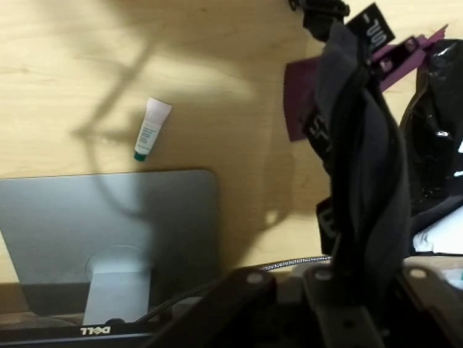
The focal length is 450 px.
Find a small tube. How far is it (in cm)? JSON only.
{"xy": [151, 130], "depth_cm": 47.3}
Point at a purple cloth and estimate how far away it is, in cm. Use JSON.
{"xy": [300, 96], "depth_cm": 48.0}
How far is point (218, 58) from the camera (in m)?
0.449
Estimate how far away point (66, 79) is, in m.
0.437
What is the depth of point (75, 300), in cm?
58.3
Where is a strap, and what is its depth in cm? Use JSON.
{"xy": [365, 145], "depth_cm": 12.7}
